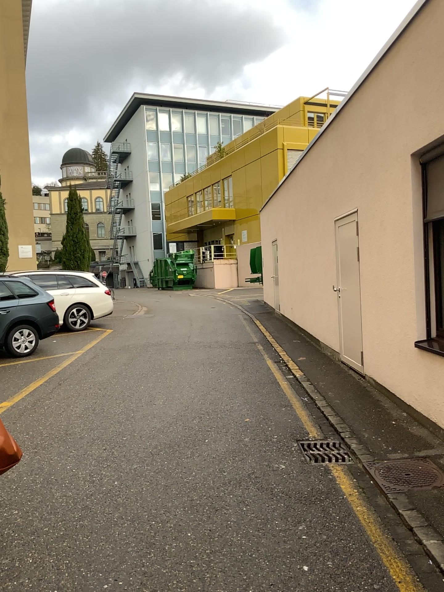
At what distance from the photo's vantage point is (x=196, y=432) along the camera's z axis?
14.9ft

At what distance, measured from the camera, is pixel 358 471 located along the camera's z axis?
3654 millimetres

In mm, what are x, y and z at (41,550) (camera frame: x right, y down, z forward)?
(-1001, 1456, 2744)

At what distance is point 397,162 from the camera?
15.2ft

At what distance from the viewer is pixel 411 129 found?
4348mm

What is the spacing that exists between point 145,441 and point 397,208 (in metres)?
3.16

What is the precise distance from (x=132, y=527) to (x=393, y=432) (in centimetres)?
248

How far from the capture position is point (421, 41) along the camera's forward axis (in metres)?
4.04

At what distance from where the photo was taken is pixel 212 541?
2.81 metres

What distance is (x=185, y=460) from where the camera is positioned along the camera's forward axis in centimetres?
393

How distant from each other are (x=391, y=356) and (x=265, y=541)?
273cm

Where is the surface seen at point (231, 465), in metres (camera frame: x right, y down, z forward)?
(0.08, 1.37, 3.84)

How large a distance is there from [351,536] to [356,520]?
180 millimetres

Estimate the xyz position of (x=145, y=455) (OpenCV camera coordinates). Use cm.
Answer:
(-62, 136, 402)

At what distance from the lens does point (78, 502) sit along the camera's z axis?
3273mm

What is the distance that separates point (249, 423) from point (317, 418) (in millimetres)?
671

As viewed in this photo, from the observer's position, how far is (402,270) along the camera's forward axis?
15.2ft
